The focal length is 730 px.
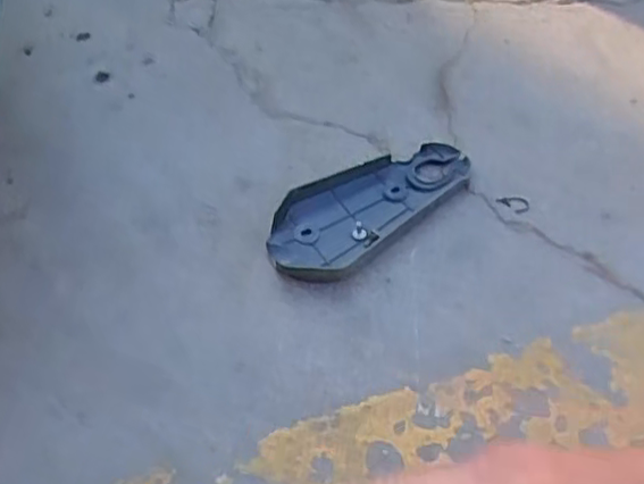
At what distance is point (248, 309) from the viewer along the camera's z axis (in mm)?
729

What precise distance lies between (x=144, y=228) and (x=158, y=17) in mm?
386

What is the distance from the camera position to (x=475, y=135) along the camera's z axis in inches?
34.63

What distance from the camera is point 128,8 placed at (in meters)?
1.04

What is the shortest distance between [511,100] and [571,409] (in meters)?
0.42

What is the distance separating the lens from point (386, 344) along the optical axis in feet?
2.33

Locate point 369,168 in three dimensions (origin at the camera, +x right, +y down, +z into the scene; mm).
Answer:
(54, -84, 831)

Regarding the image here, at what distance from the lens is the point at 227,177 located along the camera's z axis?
84.0 cm

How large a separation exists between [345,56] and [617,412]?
572 millimetres

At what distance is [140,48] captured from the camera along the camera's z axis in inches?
38.71

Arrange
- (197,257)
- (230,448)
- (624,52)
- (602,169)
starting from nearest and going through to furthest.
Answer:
1. (230,448)
2. (197,257)
3. (602,169)
4. (624,52)

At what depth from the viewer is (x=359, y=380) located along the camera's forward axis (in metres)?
0.69

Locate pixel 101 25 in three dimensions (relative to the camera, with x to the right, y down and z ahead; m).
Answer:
(-0.300, -0.296, 1.010)

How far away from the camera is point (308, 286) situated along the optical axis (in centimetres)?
74.1

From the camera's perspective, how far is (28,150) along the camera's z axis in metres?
0.86

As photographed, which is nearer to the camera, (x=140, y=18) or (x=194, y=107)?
(x=194, y=107)

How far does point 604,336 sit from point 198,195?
0.45 meters

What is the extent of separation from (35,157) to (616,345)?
66.2 cm

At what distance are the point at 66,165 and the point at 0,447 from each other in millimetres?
335

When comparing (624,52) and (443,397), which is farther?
(624,52)

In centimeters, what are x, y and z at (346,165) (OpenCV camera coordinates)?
(2.9, -8.9, 85.1)

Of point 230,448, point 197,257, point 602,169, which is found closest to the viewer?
point 230,448

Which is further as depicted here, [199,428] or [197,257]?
[197,257]
